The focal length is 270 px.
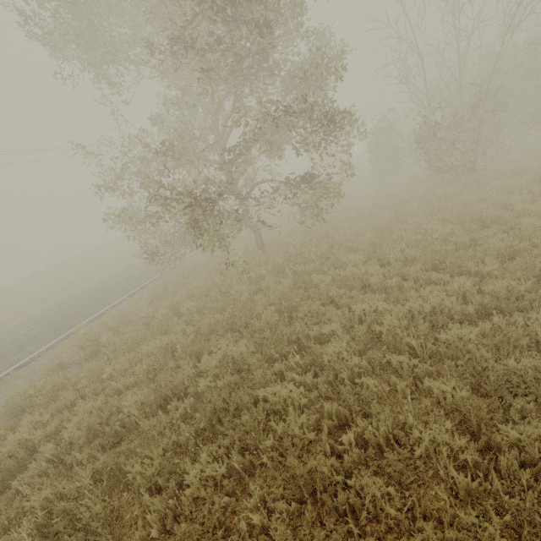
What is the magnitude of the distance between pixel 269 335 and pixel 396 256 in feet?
15.3

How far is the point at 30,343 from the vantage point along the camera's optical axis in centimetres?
1066

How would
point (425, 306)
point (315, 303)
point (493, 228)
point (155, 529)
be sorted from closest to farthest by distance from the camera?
1. point (155, 529)
2. point (425, 306)
3. point (315, 303)
4. point (493, 228)

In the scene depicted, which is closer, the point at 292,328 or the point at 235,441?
the point at 235,441

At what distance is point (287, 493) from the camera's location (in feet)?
10.5

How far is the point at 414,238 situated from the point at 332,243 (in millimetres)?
2759

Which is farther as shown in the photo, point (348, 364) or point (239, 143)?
point (239, 143)

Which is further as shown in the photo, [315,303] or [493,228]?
[493,228]

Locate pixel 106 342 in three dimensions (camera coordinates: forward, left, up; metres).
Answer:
(8.19, 4.95, -2.19)

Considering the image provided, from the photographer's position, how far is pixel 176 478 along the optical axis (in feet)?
12.3

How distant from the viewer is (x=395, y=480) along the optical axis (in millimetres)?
2857

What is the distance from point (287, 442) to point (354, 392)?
4.78 feet

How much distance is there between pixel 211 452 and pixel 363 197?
1555cm

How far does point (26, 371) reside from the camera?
27.7ft

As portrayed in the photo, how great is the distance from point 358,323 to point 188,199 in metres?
5.64

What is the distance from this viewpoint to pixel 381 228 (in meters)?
11.0

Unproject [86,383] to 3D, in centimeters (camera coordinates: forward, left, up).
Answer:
(650, 442, -271)

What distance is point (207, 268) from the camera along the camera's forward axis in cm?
1302

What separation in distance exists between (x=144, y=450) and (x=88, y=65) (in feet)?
42.8

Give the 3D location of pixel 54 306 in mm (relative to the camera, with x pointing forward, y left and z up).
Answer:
(15539, 12407, -2064)

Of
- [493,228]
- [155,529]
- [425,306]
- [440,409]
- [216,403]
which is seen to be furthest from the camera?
[493,228]

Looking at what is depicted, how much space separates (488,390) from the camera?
11.9ft

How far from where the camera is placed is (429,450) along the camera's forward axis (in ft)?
10.7
